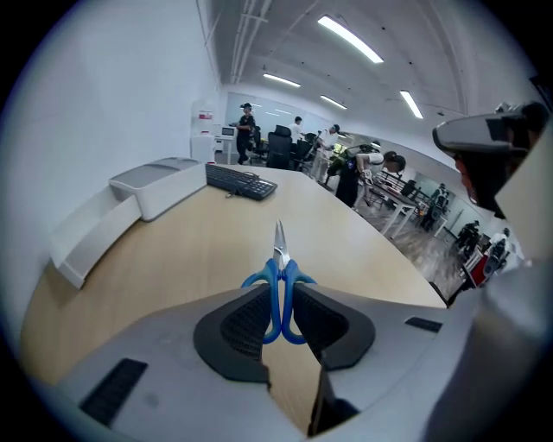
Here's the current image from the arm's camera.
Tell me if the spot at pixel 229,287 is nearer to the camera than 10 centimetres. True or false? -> false
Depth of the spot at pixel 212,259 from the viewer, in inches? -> 8.0
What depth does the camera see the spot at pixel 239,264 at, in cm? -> 21.0
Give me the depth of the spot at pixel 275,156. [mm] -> 1970
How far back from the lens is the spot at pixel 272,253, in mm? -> 247
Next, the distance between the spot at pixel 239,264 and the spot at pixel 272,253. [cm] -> 6.6
